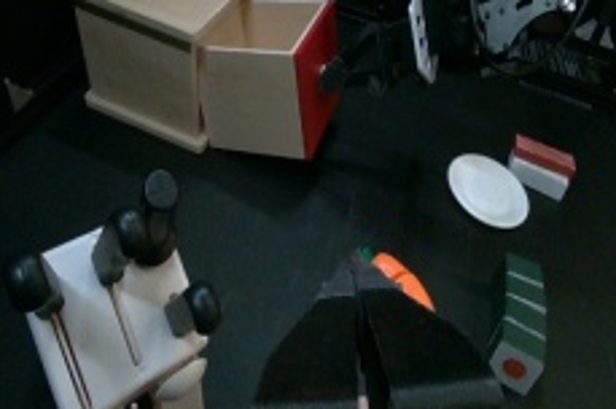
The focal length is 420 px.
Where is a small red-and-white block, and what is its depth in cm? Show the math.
Pixel: (544, 162)
Edge pixels: (508, 154), (567, 179)
Size in the image = √((567 − 508)² + (179 − 154)²) = 64 px
Real size ≈ 6.9 cm
Distance = focal length × real size / size in the image = 420 × 6.9 / 64 = 45.3 cm
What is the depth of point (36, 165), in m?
0.384
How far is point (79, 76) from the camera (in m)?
0.467
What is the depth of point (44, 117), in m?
0.422
